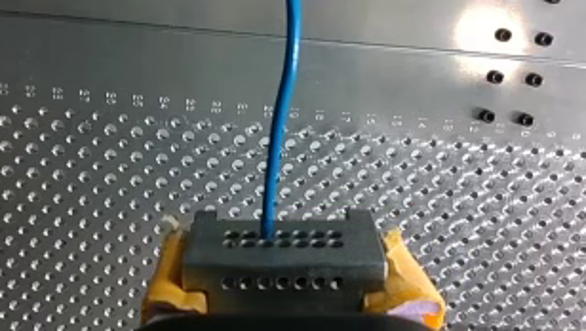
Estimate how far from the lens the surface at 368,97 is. 43.9 cm
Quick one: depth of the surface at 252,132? 44.4 cm
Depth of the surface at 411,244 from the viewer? 47.8 cm
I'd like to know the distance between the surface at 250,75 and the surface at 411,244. 19.3 cm
